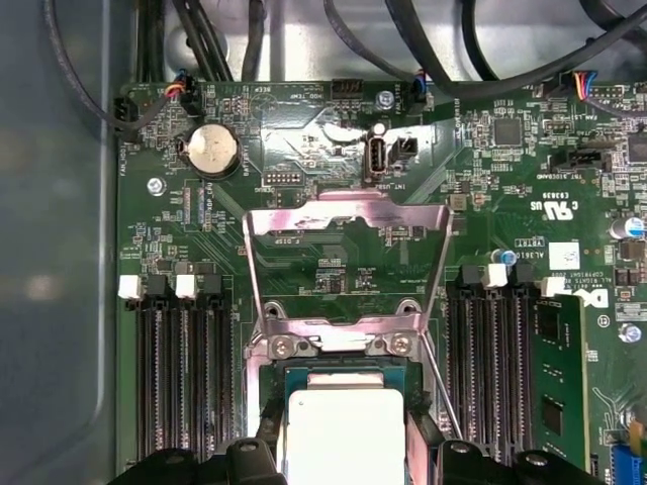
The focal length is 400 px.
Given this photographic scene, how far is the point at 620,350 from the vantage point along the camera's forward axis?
16.6cm

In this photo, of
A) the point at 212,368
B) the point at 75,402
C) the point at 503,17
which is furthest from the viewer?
the point at 503,17

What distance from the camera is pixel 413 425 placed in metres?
0.13

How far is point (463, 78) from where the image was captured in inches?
7.23

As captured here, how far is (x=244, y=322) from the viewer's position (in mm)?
162

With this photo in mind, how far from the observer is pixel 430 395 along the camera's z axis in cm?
16.1

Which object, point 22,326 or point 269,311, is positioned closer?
point 22,326

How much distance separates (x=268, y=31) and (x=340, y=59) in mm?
36

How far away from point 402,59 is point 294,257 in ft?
0.34

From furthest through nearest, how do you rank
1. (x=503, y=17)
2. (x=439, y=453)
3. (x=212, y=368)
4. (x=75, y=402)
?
(x=503, y=17), (x=212, y=368), (x=75, y=402), (x=439, y=453)

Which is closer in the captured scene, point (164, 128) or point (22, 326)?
point (22, 326)

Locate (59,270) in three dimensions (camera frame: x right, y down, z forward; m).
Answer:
(-0.086, 0.007, 0.130)

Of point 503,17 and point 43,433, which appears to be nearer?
point 43,433

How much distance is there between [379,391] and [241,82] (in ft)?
0.45

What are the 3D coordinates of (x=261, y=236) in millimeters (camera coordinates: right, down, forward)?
(-25, -5, 165)

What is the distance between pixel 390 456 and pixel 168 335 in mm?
96

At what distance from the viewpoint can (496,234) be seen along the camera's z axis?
167 millimetres

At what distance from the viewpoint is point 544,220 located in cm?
16.8

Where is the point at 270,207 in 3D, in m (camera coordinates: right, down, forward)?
(-0.021, -0.017, 0.166)

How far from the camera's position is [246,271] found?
0.538 ft

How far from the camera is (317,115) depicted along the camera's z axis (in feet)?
0.55

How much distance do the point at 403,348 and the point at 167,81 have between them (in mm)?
158

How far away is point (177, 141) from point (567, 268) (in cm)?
17.0
